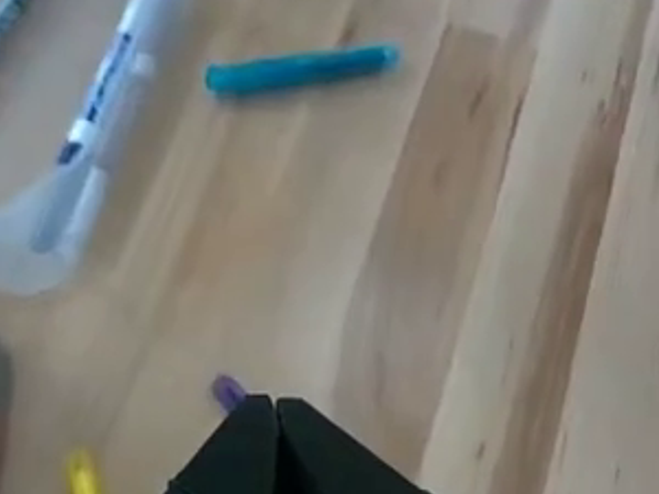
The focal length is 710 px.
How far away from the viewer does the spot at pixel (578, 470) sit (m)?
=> 0.267 meters
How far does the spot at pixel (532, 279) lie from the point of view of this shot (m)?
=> 0.299 meters
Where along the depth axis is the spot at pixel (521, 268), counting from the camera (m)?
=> 0.300 meters
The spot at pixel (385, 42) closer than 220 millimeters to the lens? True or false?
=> False
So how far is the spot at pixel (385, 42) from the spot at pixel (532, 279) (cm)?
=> 12.8 centimeters
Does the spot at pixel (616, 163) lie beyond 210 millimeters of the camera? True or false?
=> True
